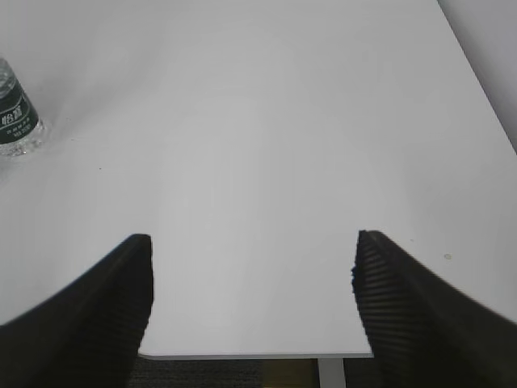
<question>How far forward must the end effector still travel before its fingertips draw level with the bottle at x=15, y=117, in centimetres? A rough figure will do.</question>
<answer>30 cm.</answer>
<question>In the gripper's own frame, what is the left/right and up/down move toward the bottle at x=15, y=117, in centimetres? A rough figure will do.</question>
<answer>Left: 24 cm, down: 4 cm.</answer>
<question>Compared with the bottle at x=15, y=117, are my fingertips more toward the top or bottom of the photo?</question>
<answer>Bottom.</answer>
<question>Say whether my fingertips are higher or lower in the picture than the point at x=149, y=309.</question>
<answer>Higher.</answer>
